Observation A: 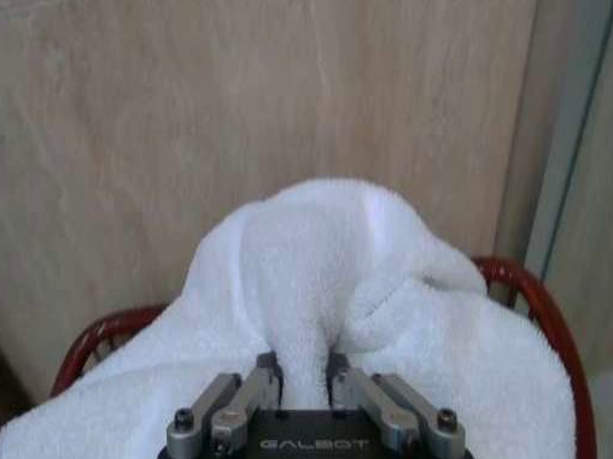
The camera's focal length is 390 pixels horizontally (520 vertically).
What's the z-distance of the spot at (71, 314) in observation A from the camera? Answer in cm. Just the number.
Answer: 37.0
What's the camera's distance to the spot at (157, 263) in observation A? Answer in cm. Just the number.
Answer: 36.0
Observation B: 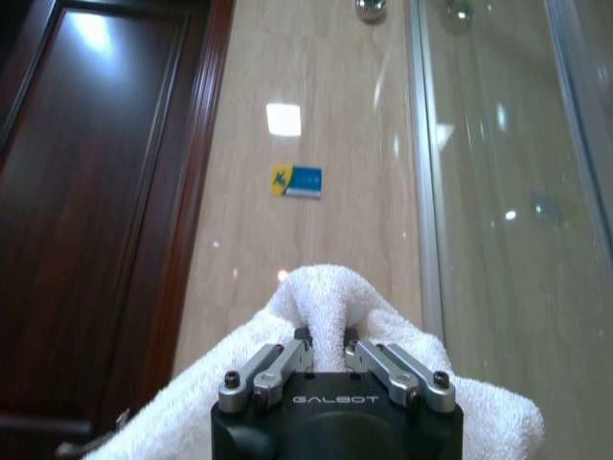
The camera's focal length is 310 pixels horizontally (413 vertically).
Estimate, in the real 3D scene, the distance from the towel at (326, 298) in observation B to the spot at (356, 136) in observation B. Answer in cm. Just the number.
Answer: 64.7
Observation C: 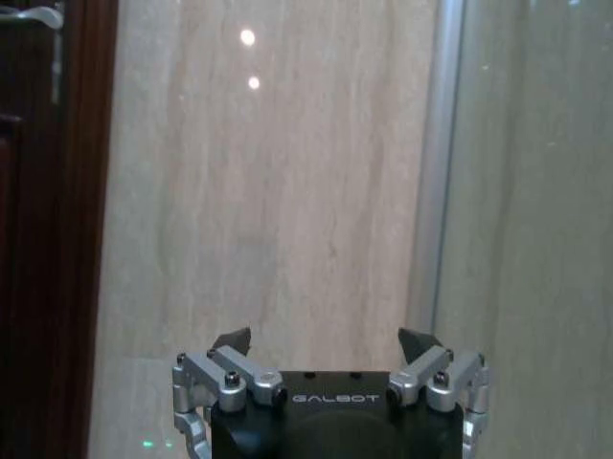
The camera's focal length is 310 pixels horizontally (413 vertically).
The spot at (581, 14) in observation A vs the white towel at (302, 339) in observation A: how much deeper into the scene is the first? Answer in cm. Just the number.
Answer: 9.9
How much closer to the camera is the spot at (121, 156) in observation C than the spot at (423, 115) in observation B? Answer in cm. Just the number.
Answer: 32.8
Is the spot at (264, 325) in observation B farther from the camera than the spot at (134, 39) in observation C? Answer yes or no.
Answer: no
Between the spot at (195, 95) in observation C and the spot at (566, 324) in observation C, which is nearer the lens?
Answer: spot at (195, 95) in observation C
